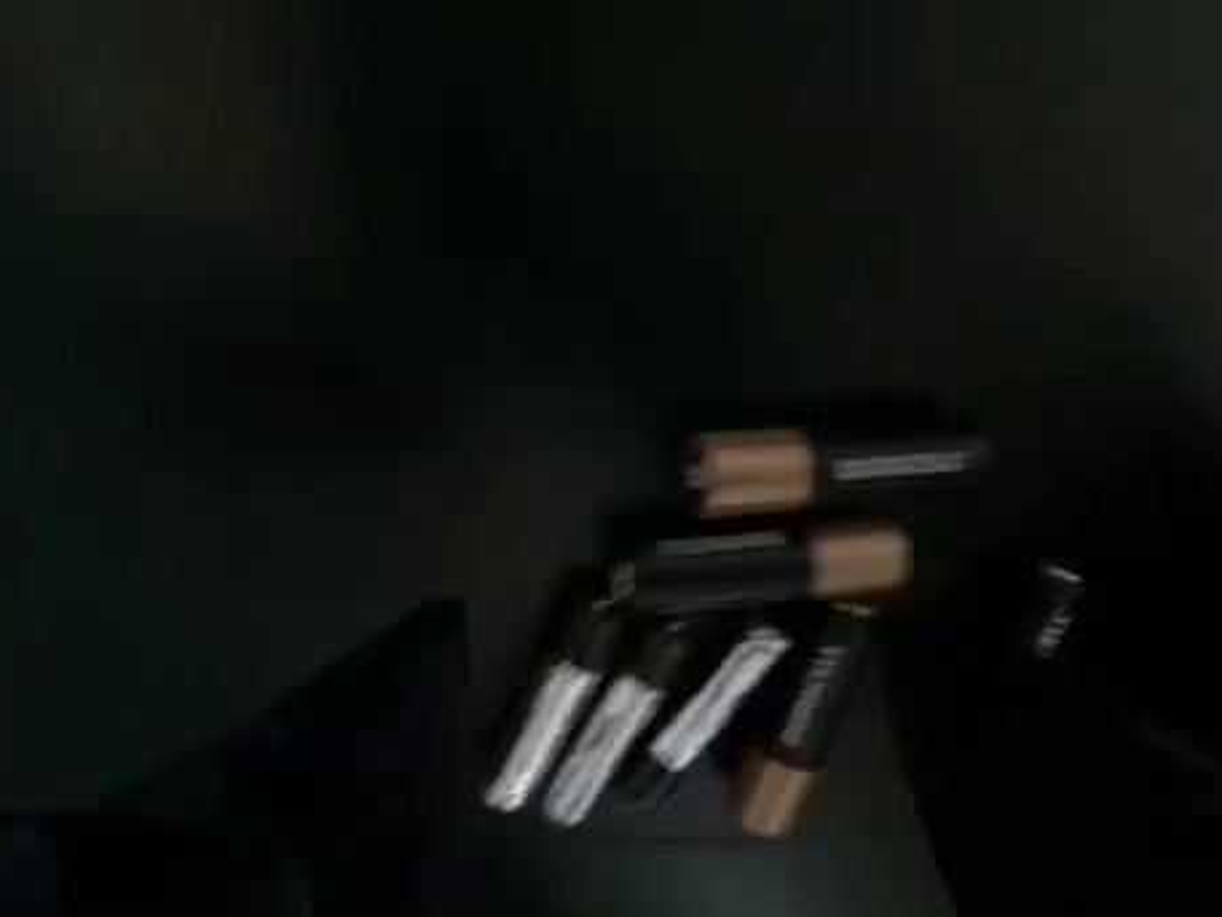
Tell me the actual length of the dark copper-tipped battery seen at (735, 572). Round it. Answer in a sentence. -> The length of the dark copper-tipped battery seen at (735, 572) is about 5 centimetres.
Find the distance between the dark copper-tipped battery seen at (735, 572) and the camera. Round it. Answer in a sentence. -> The dark copper-tipped battery seen at (735, 572) lies at roughly 15 centimetres from the camera.
